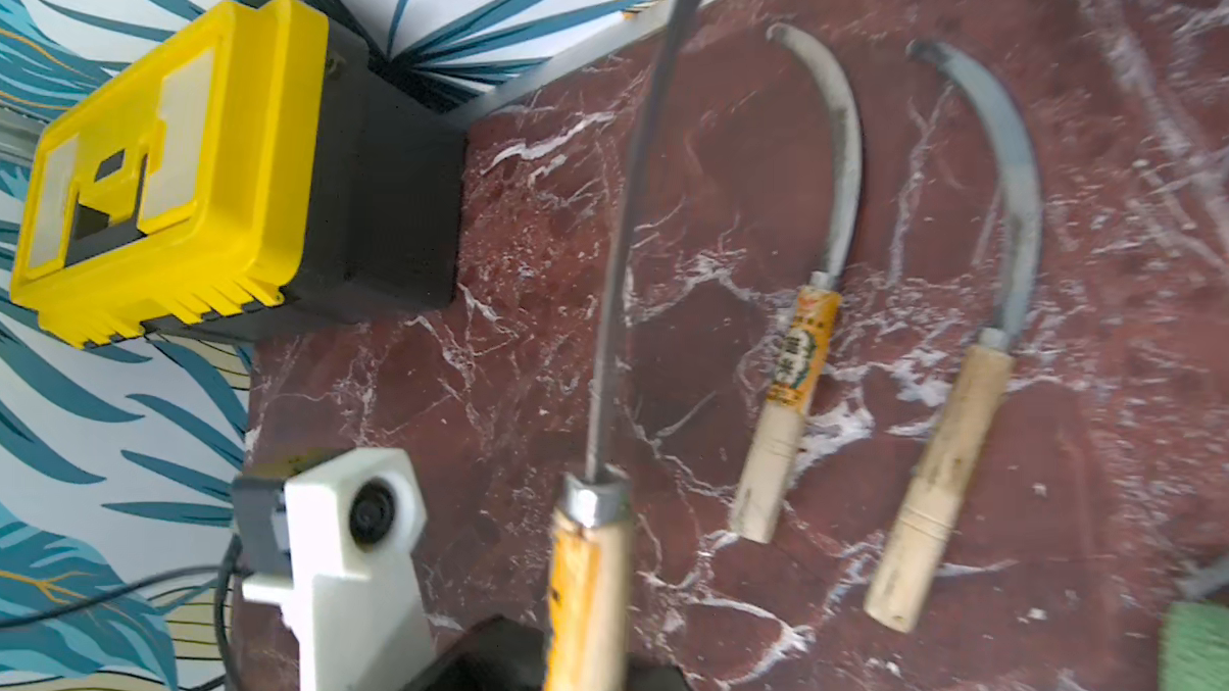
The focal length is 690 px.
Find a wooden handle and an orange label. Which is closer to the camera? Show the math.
Wooden handle: at (947, 464), depth ≈ 31.2 cm
Orange label: at (804, 345), depth ≈ 35.9 cm
Depths: 31.2 < 35.9
Closer: wooden handle
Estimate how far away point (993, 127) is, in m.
0.343
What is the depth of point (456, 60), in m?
0.556
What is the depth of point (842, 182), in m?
0.377
